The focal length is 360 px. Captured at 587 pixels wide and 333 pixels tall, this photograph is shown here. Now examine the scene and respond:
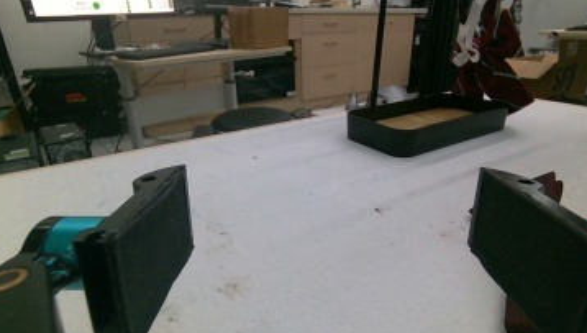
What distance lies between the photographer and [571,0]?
3235 millimetres

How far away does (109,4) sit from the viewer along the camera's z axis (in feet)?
4.80

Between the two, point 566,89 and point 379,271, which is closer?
point 379,271

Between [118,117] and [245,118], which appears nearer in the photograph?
[245,118]

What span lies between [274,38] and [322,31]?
1231 mm

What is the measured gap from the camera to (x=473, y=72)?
47.5cm

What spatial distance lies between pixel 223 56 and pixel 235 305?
1442 millimetres

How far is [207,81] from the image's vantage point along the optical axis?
2177 millimetres

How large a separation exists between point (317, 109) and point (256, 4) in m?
1.25

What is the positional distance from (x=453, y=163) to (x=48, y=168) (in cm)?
40.8

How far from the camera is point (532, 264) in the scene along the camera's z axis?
0.07 metres

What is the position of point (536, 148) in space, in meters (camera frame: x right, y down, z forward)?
(0.266, -0.020, 0.384)

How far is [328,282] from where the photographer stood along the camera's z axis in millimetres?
197

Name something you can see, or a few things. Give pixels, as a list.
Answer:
- red striped bow tie [489,41]

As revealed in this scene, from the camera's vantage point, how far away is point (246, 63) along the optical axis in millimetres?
2595

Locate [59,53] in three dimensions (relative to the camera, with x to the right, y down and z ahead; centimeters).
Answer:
(-162.6, -78.8, 247.2)

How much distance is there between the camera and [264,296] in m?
0.19

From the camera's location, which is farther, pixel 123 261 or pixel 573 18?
pixel 573 18
